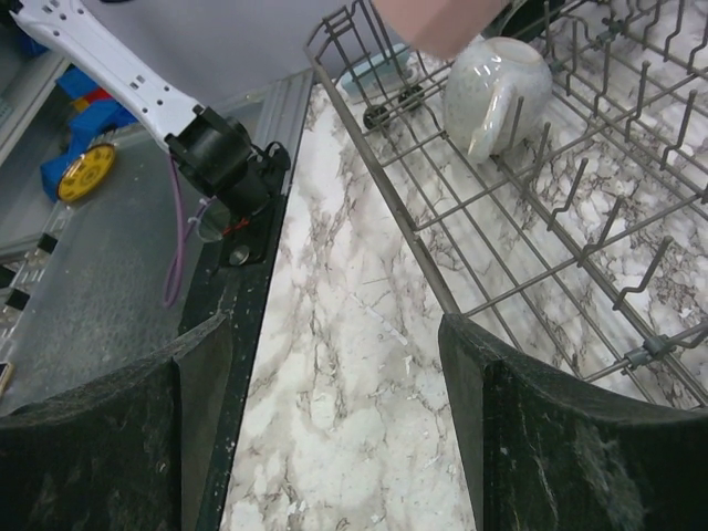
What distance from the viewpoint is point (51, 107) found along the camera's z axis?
7.671ft

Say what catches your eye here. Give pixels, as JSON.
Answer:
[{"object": "dark rail", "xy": [232, 322]}]

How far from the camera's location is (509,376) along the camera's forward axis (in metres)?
0.09

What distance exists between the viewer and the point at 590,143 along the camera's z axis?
44.3cm

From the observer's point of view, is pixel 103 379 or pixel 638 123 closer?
pixel 103 379

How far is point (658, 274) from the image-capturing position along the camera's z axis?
1.155ft

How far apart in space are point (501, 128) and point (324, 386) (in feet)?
0.94

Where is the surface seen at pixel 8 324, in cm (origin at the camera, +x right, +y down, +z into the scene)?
(-58.5, 9.6, 72.3)

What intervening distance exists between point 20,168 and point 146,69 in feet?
7.13

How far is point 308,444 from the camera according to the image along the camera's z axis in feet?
1.32

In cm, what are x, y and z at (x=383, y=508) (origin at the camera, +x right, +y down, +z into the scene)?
(2.2, 19.3, 34.7)

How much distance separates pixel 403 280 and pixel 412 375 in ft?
0.33

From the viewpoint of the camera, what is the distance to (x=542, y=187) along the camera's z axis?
1.444ft

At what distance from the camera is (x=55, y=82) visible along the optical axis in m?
2.08

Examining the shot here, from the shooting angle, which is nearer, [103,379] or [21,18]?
[103,379]

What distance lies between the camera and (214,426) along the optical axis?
128 millimetres

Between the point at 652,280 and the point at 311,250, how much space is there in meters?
0.34
